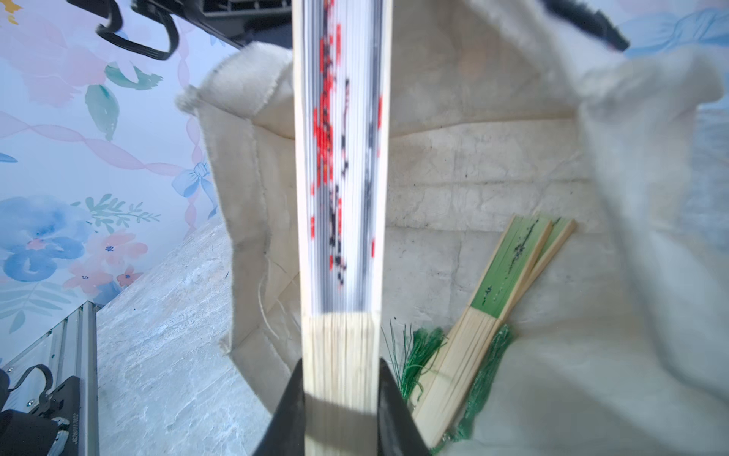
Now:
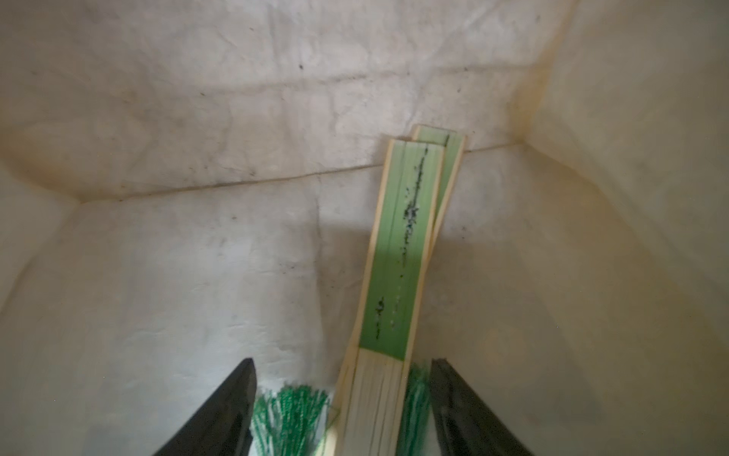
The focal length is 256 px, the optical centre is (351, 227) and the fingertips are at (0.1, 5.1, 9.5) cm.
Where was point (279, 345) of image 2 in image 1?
[420, 310]
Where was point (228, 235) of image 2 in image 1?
[407, 249]
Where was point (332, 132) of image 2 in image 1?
[478, 209]
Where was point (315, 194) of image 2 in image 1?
[461, 239]
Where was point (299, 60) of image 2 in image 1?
[466, 173]
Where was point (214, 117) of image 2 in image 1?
[415, 196]
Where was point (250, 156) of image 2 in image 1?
[428, 216]
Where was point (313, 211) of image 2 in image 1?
[457, 247]
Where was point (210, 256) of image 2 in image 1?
[395, 256]
